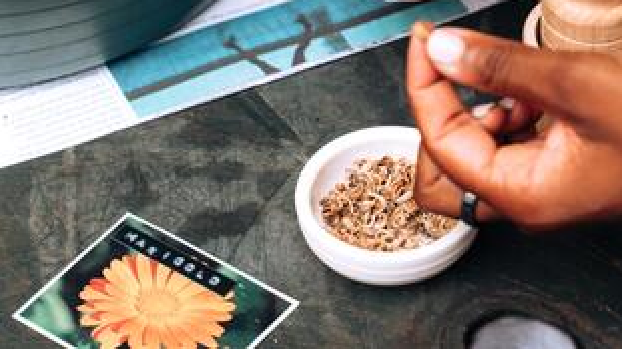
The surface at (x=386, y=83) lies at roughly 115.5 centimeters from the camera.
The distance from the camera to the small white bowl is 101.1 centimeters.
The camera is separated from the surface at (x=273, y=151) by 111.5 centimeters.
The estimated depth of the surface at (x=63, y=123) from the camera is 111.6 centimeters.
The camera sees the surface at (x=97, y=33) at a depth of 110.7 centimeters.
The distance from the small white bowl at (x=350, y=253) to the surface at (x=386, y=83) is 16.2 centimeters.
